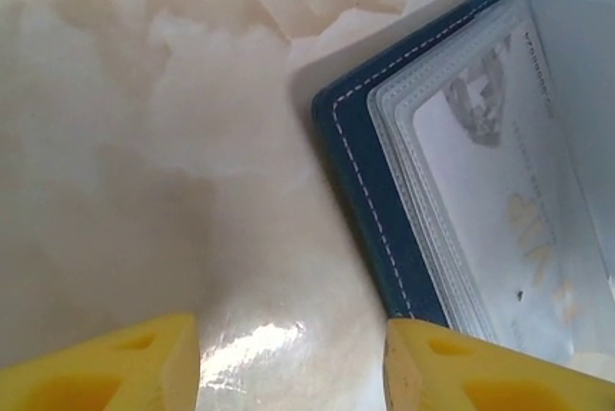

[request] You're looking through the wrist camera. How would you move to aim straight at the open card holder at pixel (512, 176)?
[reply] right by 5.5 centimeters / up by 0.1 centimeters
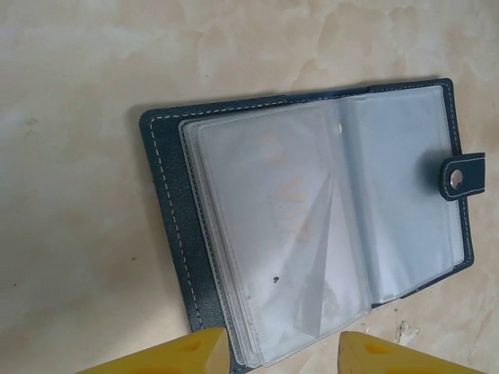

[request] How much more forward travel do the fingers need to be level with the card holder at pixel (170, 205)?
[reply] 4.4 centimeters
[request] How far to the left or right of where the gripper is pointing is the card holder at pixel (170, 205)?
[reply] left by 4.0 centimeters
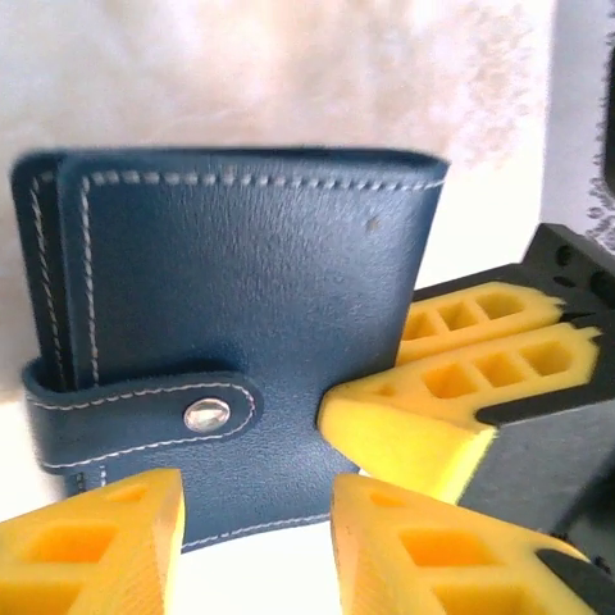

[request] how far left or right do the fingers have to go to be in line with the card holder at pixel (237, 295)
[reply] left by 0.4 centimeters
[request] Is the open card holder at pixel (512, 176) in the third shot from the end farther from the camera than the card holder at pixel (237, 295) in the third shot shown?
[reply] yes
